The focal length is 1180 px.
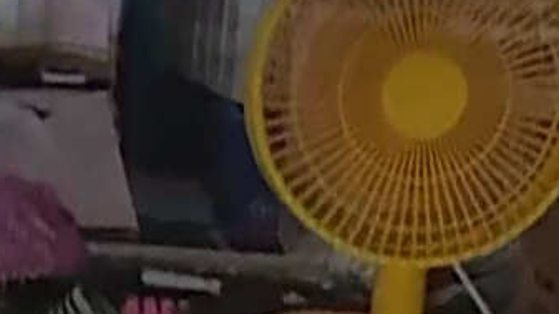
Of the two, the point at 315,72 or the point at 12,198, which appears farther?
the point at 12,198

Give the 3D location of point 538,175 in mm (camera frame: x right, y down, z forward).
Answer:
(167, 12, 768)

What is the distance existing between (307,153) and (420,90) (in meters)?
0.102

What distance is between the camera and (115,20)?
2426 millimetres

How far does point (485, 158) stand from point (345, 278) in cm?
31.5

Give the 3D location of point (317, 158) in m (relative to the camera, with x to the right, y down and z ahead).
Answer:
(0.024, 0.001, 0.747)

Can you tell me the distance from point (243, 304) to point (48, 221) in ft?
0.621

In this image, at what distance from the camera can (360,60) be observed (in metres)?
0.731

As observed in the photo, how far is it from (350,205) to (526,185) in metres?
0.116

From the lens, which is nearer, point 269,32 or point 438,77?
point 269,32

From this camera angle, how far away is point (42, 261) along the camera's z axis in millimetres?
1061

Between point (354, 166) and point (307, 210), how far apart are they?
0.152ft

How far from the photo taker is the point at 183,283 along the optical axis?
101.2 centimetres

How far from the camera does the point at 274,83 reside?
0.707 metres

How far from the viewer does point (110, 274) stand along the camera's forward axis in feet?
3.281

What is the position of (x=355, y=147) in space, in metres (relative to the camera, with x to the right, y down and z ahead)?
(0.049, -0.006, 0.761)

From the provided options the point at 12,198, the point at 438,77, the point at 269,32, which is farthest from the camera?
the point at 12,198

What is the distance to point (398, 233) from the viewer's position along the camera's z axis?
75.5 cm

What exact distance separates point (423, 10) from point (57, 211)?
17.15 inches

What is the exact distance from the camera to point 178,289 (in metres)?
1.000

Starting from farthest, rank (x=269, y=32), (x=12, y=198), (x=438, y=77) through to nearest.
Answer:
(x=12, y=198), (x=438, y=77), (x=269, y=32)

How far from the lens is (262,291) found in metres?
1.069
